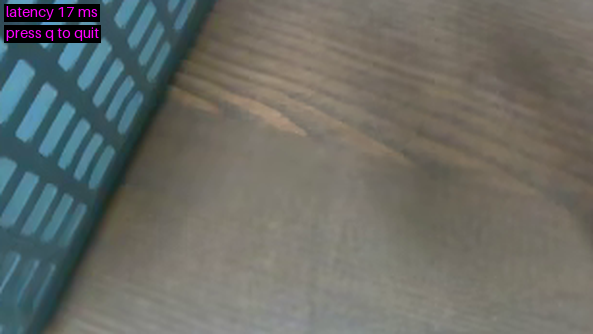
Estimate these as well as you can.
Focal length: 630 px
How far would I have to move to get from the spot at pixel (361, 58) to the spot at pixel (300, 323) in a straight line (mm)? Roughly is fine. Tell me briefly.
Estimated: 185 mm.
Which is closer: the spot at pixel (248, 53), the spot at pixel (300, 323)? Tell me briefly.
Pretty sure it's the spot at pixel (300, 323).
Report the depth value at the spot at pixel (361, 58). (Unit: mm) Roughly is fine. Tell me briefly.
About 441 mm.
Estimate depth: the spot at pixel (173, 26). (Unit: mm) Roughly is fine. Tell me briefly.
Roughly 402 mm from the viewpoint.
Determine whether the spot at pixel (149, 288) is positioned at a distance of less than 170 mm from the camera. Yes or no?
No.
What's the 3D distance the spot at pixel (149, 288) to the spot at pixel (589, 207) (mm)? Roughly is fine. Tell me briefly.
Close to 288 mm.
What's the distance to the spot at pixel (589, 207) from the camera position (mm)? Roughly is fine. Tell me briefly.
It's 388 mm away.
